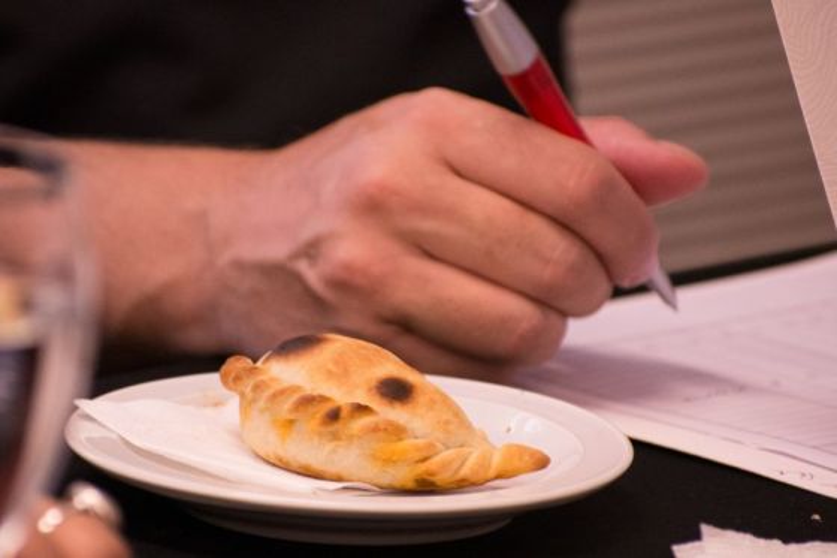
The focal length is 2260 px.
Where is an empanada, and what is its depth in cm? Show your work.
Position in the image: (362, 418)
Edge pixels: (221, 376), (544, 465)
Apparent size = √((544 - 221)² + (465 - 376)²) = 335 px
True size ≈ 10.2 cm
Depth = focal length × true size / apparent size = 2260 × 10.2 / 335 = 68.8 cm
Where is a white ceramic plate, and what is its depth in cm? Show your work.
Position in the image: (378, 512)
Edge pixels: (78, 454), (629, 463)
Apparent size = √((629 - 78)² + (463 - 454)²) = 551 px
True size ≈ 16.2 cm
Depth = focal length × true size / apparent size = 2260 × 16.2 / 551 = 66.4 cm
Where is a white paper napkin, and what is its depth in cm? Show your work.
Position in the image: (199, 440)
Edge pixels: (76, 401), (375, 488)
Apparent size = √((375 - 76)² + (488 - 401)²) = 311 px
True size ≈ 9.8 cm
Depth = focal length × true size / apparent size = 2260 × 9.8 / 311 = 71.2 cm
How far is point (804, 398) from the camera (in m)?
0.826
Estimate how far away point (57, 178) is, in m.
0.490
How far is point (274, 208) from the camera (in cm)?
91.5
